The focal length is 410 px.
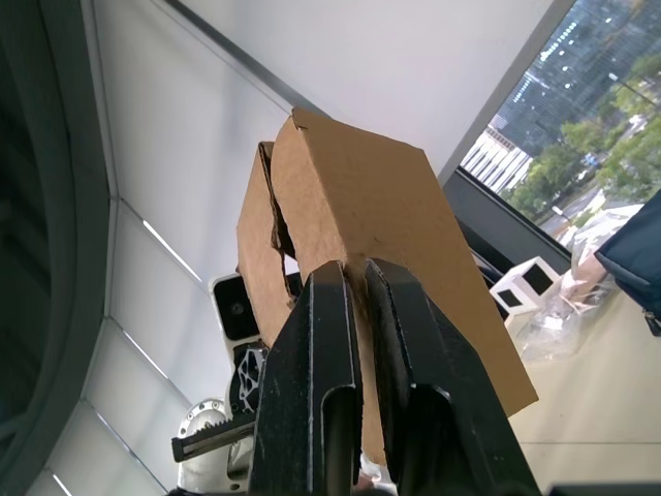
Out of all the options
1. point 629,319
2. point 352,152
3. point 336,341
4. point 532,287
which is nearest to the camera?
point 336,341

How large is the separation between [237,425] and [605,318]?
0.47m

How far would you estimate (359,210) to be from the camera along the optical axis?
116 millimetres

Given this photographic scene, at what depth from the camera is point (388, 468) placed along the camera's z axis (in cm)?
6.8

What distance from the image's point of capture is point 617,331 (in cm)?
44.1

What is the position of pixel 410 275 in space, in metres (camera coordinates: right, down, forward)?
(0.018, 0.007, 0.085)

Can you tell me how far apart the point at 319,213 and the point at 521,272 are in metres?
0.65

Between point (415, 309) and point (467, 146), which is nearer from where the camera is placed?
point (415, 309)

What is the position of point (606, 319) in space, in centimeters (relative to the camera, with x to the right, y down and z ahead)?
(33.8, 9.2, 47.5)

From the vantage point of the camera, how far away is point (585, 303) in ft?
1.65

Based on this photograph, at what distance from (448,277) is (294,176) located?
60 mm

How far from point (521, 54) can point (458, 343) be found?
2.519 ft

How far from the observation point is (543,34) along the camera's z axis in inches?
25.34

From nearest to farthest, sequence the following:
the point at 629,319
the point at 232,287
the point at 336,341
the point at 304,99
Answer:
the point at 336,341 → the point at 232,287 → the point at 629,319 → the point at 304,99

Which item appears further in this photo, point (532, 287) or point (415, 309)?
point (532, 287)

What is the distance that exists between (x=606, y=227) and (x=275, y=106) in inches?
29.68

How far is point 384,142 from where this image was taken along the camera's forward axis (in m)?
0.15

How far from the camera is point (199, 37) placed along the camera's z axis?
1054mm

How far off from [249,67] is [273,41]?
0.10 metres

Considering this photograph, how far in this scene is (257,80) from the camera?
1007 mm

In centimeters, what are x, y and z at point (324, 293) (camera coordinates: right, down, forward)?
(0.0, 1.0, 7.8)

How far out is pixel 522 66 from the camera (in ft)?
2.26

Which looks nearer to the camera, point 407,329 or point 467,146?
point 407,329
